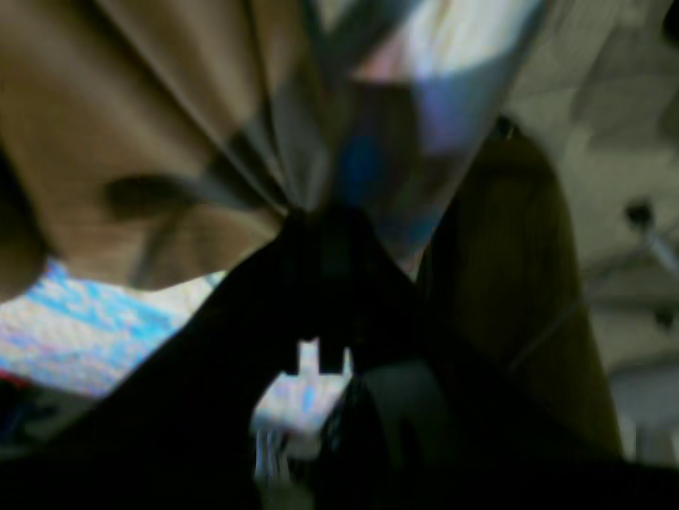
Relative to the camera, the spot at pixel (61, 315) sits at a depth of 24 centimetres.
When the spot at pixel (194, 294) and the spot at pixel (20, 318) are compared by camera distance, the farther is the spot at pixel (20, 318).
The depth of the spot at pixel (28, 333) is 30 centimetres.
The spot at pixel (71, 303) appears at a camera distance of 22 centimetres.
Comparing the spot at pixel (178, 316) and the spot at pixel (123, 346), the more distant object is the spot at pixel (123, 346).
